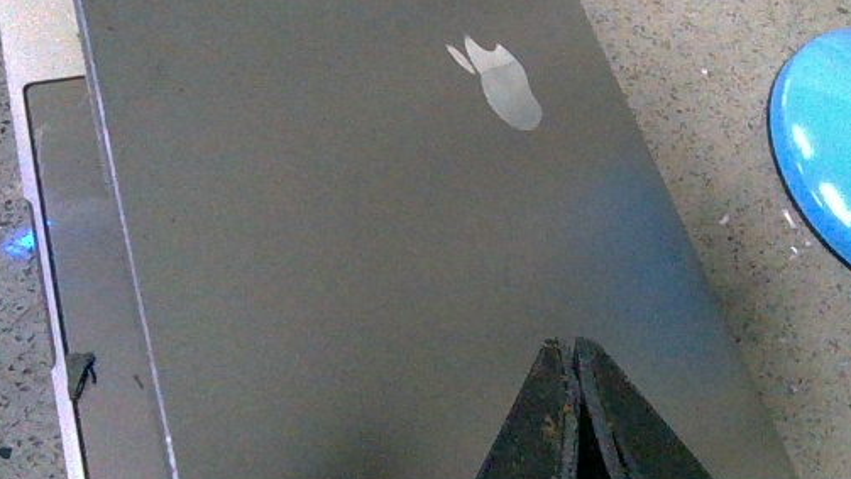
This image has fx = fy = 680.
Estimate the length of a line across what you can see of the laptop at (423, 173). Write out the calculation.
Real size ≈ 21.6 cm
Endpoints: (36, 230), (642, 142)
Size in the image = √((642 − 36)² + (230 − 142)²) = 612 px
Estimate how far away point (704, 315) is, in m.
0.256
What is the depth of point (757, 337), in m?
0.269
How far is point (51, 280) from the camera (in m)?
0.202
